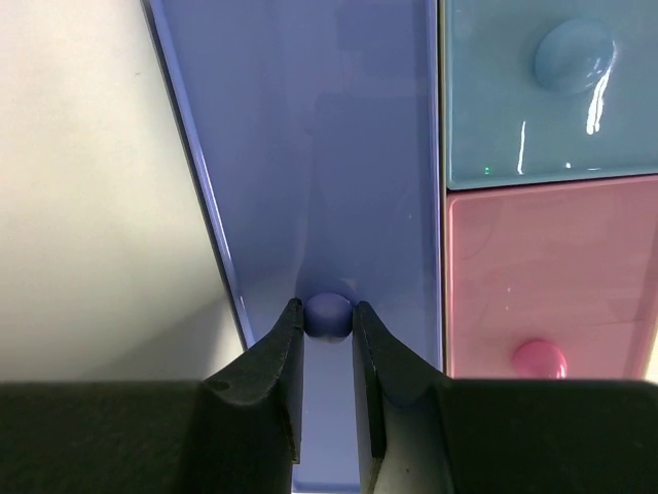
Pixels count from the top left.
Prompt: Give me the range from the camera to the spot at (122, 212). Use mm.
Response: 98

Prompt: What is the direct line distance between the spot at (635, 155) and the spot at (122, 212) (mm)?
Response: 152

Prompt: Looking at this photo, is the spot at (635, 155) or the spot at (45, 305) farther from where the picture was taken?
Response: spot at (635, 155)

